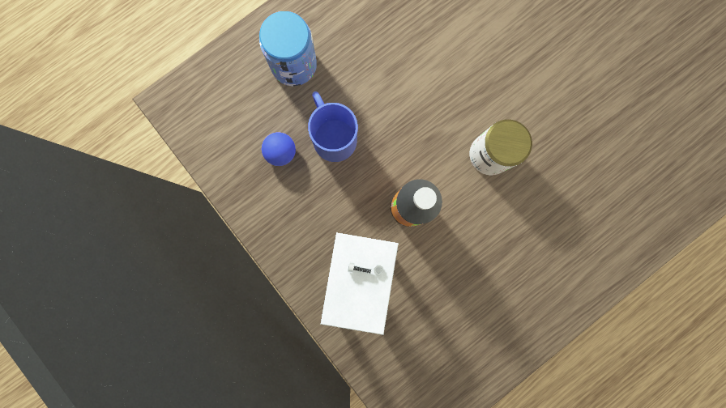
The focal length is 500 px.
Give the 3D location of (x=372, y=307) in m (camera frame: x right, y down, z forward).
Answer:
(0.013, 0.145, 0.699)

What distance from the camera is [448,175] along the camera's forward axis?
34.44 inches

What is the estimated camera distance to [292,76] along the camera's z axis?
0.824 m

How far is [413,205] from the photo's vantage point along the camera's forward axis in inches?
27.75

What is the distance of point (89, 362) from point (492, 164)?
0.606m

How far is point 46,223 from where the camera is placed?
2.112 ft

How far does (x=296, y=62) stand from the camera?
77.4cm

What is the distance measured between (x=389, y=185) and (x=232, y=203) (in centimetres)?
27.2

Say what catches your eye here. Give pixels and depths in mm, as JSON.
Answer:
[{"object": "jar", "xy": [288, 48], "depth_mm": 755}, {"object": "ball", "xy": [278, 149], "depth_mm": 815}, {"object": "can", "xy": [501, 147], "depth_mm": 769}, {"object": "bottle", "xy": [416, 203], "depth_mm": 680}]

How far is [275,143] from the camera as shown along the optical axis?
0.815 metres

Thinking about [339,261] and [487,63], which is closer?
[339,261]

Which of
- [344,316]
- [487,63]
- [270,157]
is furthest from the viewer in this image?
[487,63]

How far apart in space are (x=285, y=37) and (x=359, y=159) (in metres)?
0.237

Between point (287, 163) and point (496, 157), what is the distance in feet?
1.115

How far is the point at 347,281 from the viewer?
701 mm

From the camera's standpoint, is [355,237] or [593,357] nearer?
[355,237]

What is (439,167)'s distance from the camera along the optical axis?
0.876 m

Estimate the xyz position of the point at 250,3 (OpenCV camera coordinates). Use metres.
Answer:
(-0.391, -0.698, 1.738)
